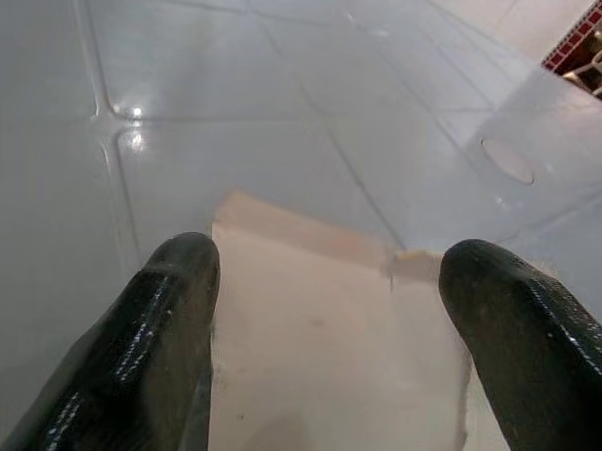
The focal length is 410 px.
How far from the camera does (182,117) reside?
0.18 metres

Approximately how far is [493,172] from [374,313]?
0.18 m

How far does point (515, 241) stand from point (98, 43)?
24.2cm

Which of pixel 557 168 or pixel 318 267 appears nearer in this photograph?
pixel 318 267

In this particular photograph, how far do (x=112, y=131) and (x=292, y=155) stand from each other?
7.9 cm

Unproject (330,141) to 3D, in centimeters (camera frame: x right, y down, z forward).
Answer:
(1.6, -4.5, 21.7)

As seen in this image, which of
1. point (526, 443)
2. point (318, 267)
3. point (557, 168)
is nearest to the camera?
point (526, 443)

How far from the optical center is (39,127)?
0.14m

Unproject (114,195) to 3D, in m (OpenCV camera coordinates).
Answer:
(-0.063, -0.010, 0.137)

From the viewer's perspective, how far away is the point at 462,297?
9.4 centimetres

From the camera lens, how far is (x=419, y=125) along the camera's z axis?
0.919 ft

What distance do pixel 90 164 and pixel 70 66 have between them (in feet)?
0.20

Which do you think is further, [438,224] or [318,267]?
[438,224]

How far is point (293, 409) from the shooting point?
109mm

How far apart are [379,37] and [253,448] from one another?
1.195 ft

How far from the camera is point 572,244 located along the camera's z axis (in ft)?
0.85

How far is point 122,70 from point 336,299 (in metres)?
0.14

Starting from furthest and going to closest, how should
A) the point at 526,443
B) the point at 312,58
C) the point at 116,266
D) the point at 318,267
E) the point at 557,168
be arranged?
the point at 557,168
the point at 312,58
the point at 318,267
the point at 116,266
the point at 526,443

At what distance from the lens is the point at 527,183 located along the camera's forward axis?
293 millimetres

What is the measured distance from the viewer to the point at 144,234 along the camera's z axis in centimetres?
13.2

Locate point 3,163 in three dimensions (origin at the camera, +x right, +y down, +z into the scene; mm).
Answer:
(-94, -20, 128)

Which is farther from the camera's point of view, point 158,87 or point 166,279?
point 158,87

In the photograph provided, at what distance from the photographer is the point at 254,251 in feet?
0.47
